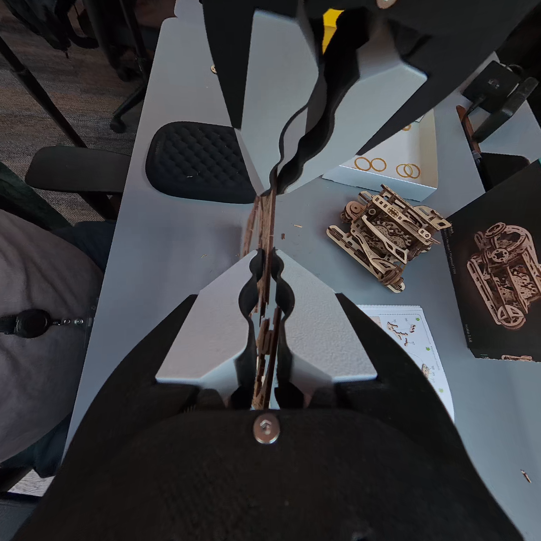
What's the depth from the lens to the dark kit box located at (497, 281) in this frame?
Maybe 26.6 centimetres.
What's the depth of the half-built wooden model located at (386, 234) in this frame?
Maybe 27.4 centimetres.
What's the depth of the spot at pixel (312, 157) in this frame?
Maybe 11.6 centimetres.
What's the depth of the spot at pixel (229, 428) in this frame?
Maybe 5.0 centimetres.
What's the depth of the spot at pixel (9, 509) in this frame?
Maybe 28.2 centimetres.
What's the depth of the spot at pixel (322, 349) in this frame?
Maybe 7.2 centimetres.
